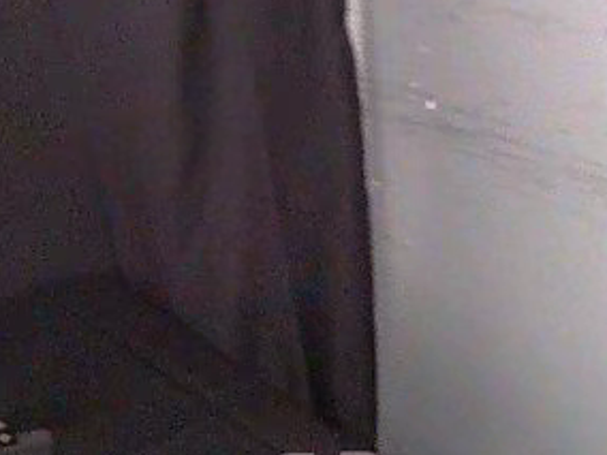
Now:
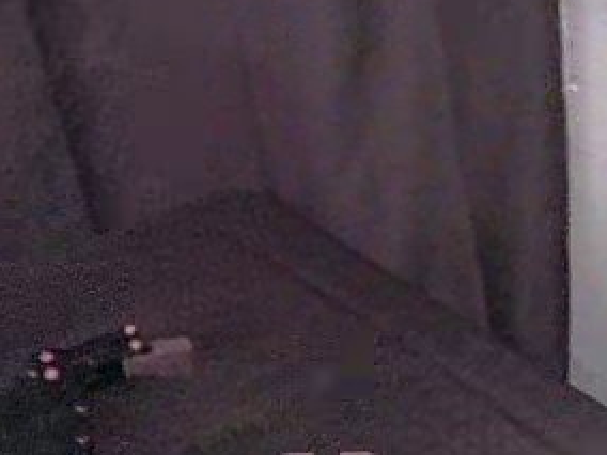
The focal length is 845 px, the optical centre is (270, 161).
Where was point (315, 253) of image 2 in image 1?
[156, 333]
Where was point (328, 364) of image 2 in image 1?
[164, 436]
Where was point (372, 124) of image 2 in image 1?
[208, 214]
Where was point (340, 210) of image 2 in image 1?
[180, 288]
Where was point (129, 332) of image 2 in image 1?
out of view
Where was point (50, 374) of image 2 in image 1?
out of view
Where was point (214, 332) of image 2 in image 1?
[67, 410]
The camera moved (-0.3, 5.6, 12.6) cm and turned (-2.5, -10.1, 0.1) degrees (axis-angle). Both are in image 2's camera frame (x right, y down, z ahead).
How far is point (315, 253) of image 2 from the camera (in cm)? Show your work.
Match in image 1: (156, 333)
Lens distortion: small
With the camera's turn undone = (156, 333) rotated by (2.5, 10.1, -0.1) degrees = (306, 294)
Disparity in y = 294 - 253 = 41 px
Pixels from centre = 294 - 161 = 133 px
Depth = (focal length * move down - pixels from centre * move ahead) / disparity = (845 * 5.6 - 133 * 12.6) / 41 = (4732 - 1675.8) / 41 = 3056.2 / 41 = 74.5 cm
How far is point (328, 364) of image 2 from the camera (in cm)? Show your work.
Match in image 1: (164, 436)
Lens distortion: small
With the camera's turn undone = (164, 436) rotated by (2.5, 10.1, -0.1) degrees = (314, 394)
Disparity in y = 394 - 364 = 30 px
Pixels from centre = 394 - 161 = 233 px
Depth = (focal length * move down - pixels from centre * move ahead) / disparity = (845 * 5.6 - 233 * 12.6) / 30 = (4732 - 2935.8) / 30 = 1796.2 / 30 = 59.9 cm
